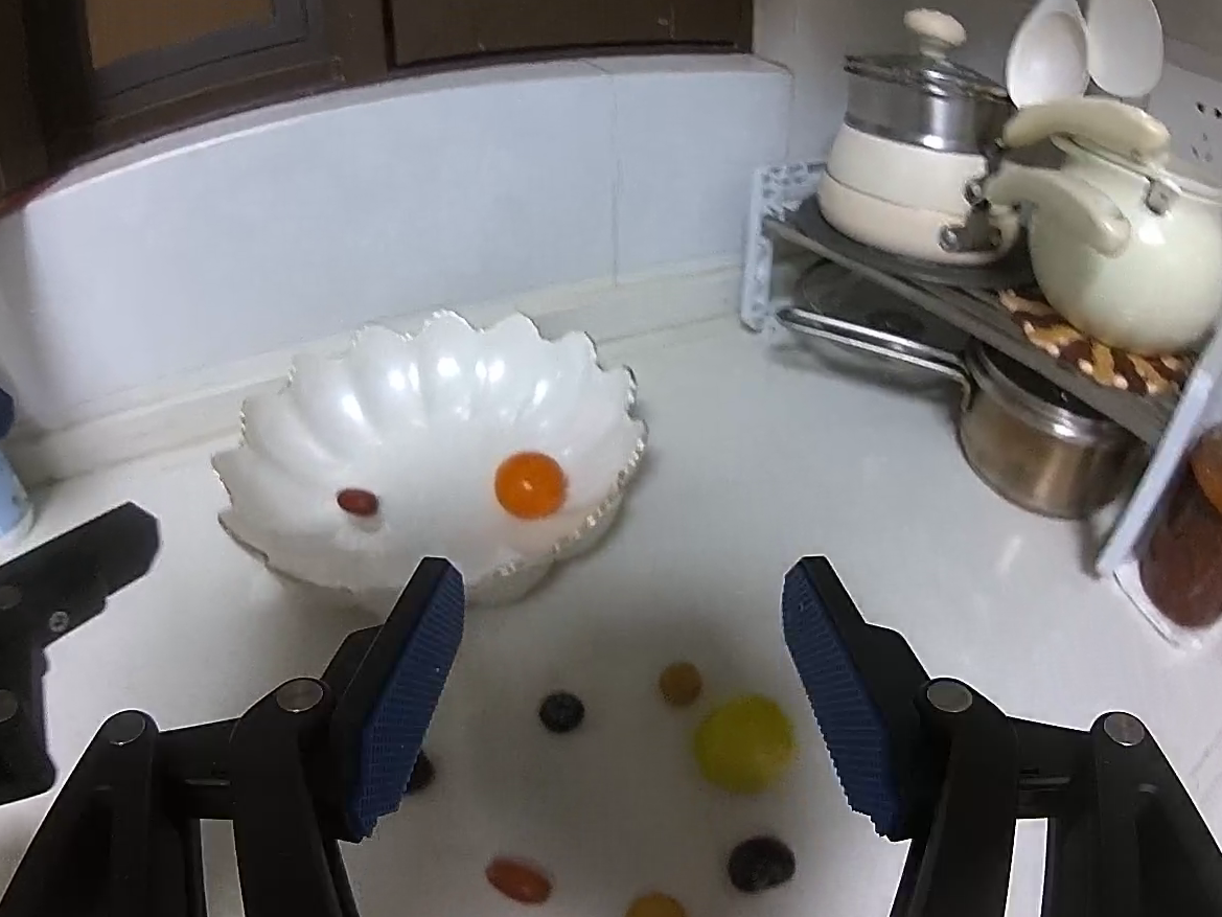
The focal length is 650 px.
> In 'from the camera, the yellow fruit near 744,743 is on the ___ of the small orange fruit near 529,484', which option is correct, left or right?
[A] left [B] right
[B] right
> To crop away whatever lies beyond the small orange fruit near 529,484, on the side opposite the blueberry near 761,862, which edge of the image would you trim, right or left?
[A] left [B] right
[A] left
> If a fog effect that thickens with distance were added to this image, which of the small orange fruit near 529,484 or the yellow fruit near 744,743 would look more washed out?
[A] the yellow fruit [B] the small orange fruit
[B] the small orange fruit
> Would the blueberry need a longer hook than the small orange fruit near 529,484 to pull it in to the camera?
[A] yes [B] no
[B] no
> In top-left-origin pixel coordinates, is the y of the blueberry minus the y of the small orange fruit near 529,484 positive or negative?
[A] positive [B] negative
[A] positive
